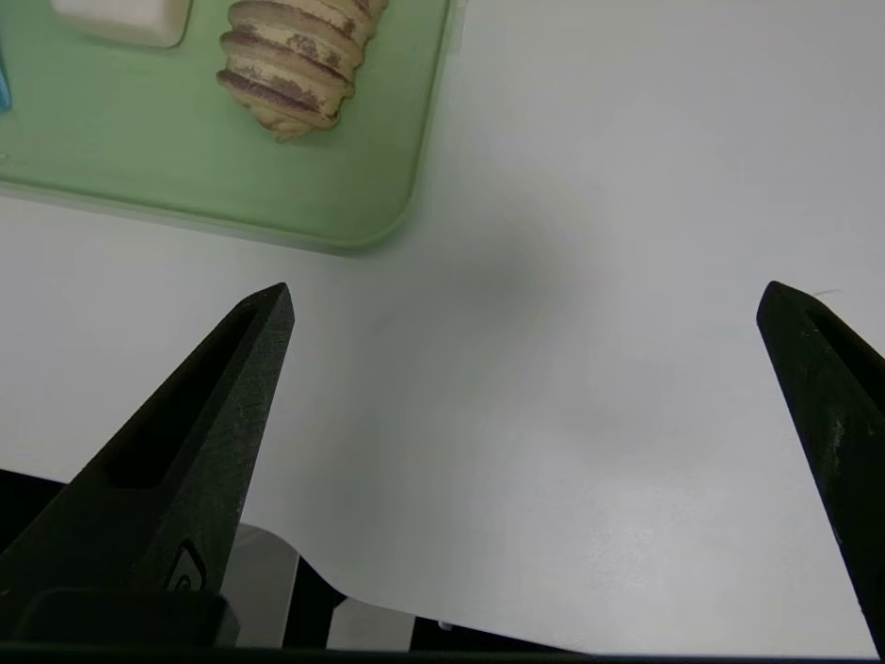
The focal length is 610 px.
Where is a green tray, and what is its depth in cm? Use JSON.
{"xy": [124, 130], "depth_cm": 31.8}
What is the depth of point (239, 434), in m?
0.093
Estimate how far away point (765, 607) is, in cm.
28.4
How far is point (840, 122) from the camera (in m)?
0.296
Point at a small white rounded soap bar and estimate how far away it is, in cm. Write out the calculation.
Position in the image: (133, 15)
Endpoints: (60, 16), (186, 16)
Span in the image = 186 - 60 = 126 px
Real span: about 5.9 cm
Distance = focal length * real span / span in the image = 610 * 5.9 / 126 = 28.6 cm
